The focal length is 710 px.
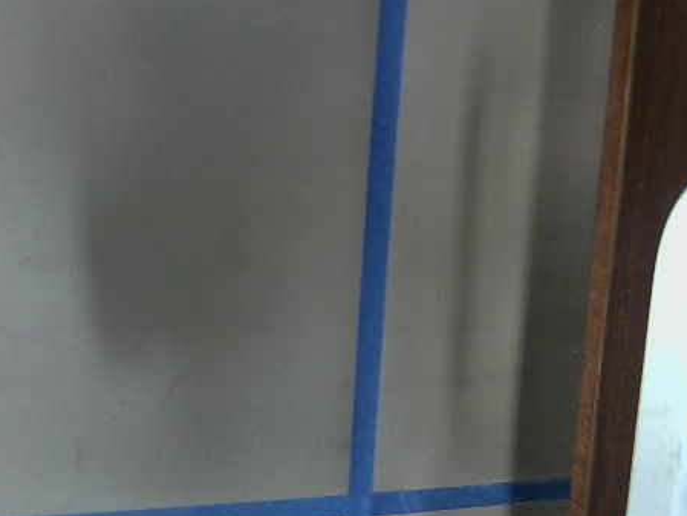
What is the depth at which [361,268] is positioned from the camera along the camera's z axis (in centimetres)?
25.9

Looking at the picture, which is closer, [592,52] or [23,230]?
[23,230]

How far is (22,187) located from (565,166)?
7.57 inches

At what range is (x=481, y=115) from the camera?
26.3cm

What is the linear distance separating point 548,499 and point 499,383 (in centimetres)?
6.0

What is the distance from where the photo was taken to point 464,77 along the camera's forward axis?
0.850 ft

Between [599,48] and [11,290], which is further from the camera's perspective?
[599,48]

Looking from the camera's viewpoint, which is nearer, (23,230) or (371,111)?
(23,230)

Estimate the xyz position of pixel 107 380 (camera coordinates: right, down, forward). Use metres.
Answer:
(-0.079, 0.041, 0.241)

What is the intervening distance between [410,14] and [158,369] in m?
0.150

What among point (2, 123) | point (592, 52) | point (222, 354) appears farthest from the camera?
point (592, 52)

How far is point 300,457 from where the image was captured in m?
0.263

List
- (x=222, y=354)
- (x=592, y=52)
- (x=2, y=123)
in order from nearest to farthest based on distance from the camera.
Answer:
(x=2, y=123)
(x=222, y=354)
(x=592, y=52)

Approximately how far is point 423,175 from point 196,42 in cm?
8.9

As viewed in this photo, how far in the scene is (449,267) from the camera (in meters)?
0.268

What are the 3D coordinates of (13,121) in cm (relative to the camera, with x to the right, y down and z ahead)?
(-10.0, -4.1, 22.4)

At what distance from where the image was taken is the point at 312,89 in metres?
0.246

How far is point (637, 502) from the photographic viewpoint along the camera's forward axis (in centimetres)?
13.2

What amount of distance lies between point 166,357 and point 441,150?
4.80 inches

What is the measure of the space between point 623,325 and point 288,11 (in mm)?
166

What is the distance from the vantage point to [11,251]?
0.228m

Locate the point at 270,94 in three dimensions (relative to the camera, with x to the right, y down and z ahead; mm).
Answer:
(-24, -55, 242)

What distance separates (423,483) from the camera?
27.8 cm
